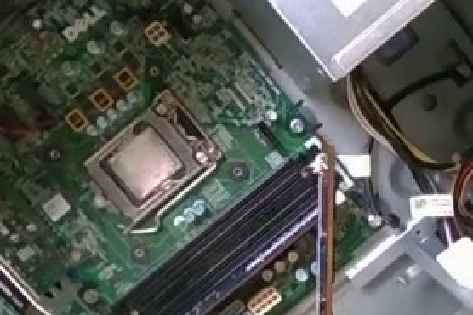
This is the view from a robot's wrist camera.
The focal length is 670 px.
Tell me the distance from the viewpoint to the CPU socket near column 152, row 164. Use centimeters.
38.7 centimeters
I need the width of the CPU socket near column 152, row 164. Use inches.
2.6 inches
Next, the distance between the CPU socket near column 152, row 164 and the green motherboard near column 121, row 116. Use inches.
1.3 inches
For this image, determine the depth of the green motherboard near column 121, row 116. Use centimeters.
38.7 centimeters
